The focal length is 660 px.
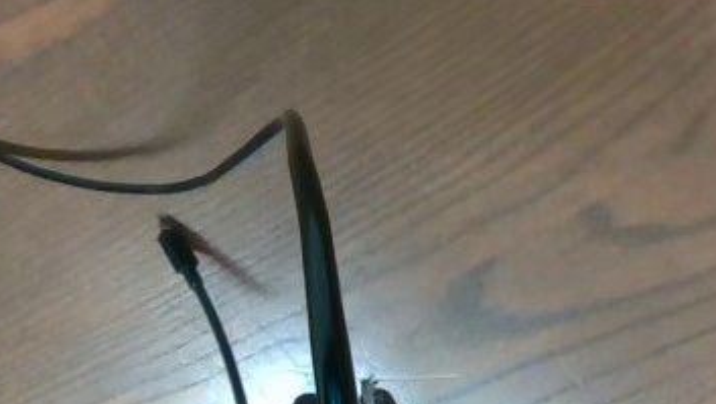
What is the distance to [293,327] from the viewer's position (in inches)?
12.19

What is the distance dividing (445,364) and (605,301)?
0.270 feet

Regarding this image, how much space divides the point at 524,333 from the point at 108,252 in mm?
200

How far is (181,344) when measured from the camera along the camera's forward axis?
1.007ft

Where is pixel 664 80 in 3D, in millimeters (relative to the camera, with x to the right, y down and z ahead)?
(141, -56, 310)

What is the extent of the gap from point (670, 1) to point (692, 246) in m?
0.114

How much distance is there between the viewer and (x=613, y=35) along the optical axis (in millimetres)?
306

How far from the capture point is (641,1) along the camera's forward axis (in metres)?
0.306

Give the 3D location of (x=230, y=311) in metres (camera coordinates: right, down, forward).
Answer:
(-0.060, 0.052, 0.307)

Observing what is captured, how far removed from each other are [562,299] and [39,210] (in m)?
0.249

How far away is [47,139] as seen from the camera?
0.964 ft

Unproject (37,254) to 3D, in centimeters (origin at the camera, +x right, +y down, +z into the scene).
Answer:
(-14.9, 2.5, 29.9)

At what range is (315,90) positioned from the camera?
0.984ft

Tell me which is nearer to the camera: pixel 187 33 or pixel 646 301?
pixel 187 33

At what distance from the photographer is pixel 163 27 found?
29.3cm

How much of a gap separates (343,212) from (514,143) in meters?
0.085

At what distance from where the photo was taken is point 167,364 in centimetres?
30.8

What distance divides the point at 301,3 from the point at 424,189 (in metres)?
0.101

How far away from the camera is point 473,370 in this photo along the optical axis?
1.043 ft

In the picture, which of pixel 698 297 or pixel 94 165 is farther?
pixel 698 297
